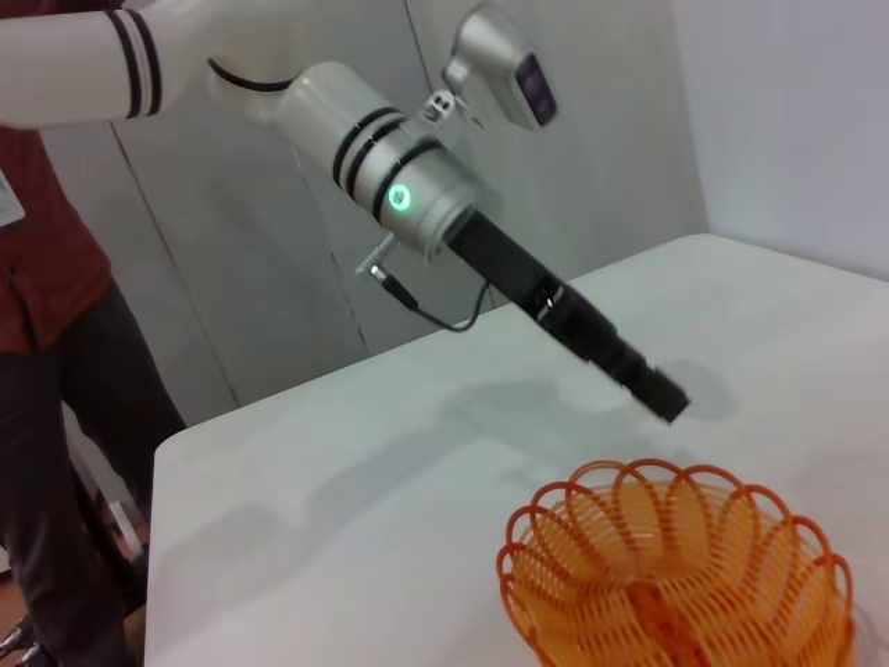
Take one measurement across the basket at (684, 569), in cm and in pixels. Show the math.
Real size ≈ 16.6 cm
Edges: (497, 563), (845, 563)
Size in pixels = 845 - 497 = 348 px
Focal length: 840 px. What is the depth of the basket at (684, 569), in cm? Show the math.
Distance from the camera = focal length * real size / size in pixels = 840 * 16.6 / 348 = 40.1 cm
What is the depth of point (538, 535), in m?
0.416
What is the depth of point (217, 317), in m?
2.137
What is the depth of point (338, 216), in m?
2.080
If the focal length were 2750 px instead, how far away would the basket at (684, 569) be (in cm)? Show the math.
Distance from the camera = focal length * real size / size in pixels = 2750 * 16.6 / 348 = 131.2 cm
